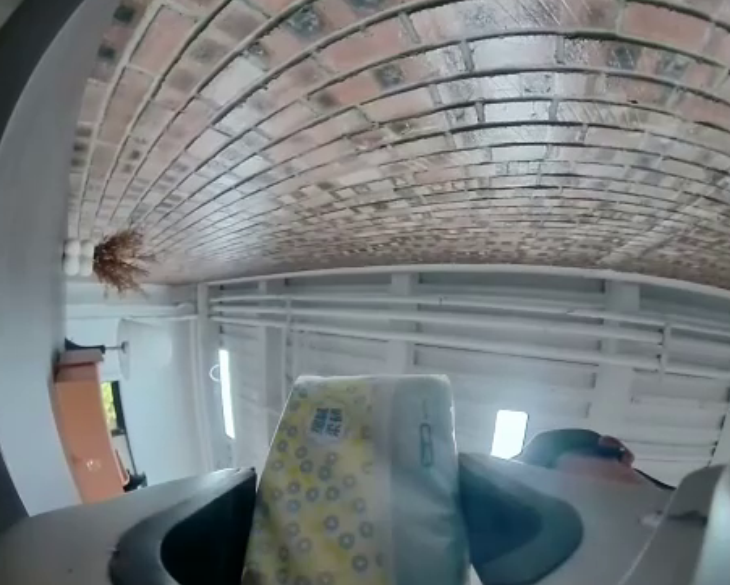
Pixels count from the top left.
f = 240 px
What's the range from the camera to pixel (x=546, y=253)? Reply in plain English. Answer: The depth is 1.16 m.
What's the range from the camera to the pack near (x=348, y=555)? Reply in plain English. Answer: The depth is 0.05 m.
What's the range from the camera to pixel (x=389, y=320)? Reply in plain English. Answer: The depth is 2.25 m.
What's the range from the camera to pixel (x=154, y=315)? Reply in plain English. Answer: The depth is 2.91 m.
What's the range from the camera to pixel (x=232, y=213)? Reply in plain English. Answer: The depth is 0.83 m.
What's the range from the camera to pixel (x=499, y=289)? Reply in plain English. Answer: The depth is 2.19 m.
